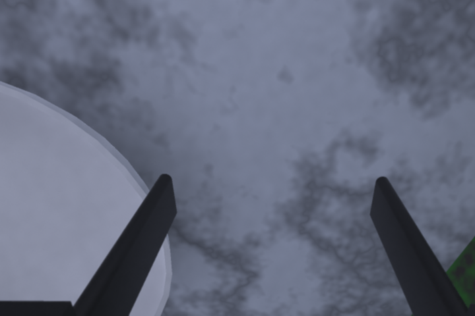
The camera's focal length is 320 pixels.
Give me the side offset to the bowl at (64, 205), measured from the fingertips. I need it in mm. Answer in JSON. Positive means right.
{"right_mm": -127}
Left of the end effector or right of it, where's the point at (347, 139)? Answer in JSON.
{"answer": "right"}
how much to nudge the hand left or right for the point at (435, 93)
I need it in mm. Answer in JSON. Use signs: + is right.
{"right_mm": 87}
In image space from the wrist cam, does the gripper go up or down toward the bowl? Answer in JSON.
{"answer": "down"}
